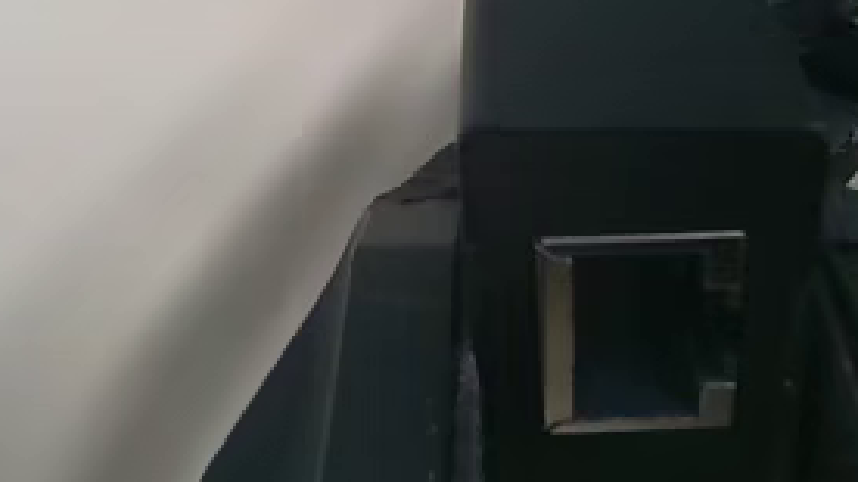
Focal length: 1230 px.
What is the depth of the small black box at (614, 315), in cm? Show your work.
True size ≈ 2.0 cm
Endpoints: (470, 315), (800, 315)
Size in pixels = 800 − 470 = 330 px
Depth = focal length × true size ÷ size in pixels = 1230 × 2.0 ÷ 330 = 7.5 cm
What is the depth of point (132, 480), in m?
0.181
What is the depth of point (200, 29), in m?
0.265
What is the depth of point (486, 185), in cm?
7.1
